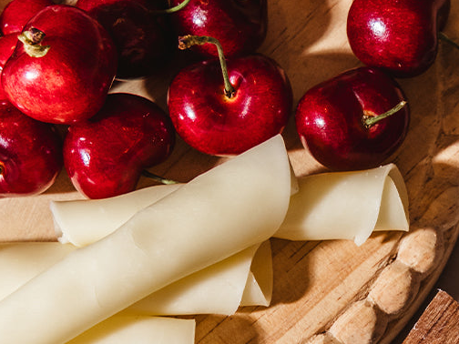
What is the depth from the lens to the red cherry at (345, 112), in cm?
50.3
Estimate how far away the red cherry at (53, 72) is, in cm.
49.4
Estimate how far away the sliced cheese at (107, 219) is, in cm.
50.6
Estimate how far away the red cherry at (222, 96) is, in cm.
50.4
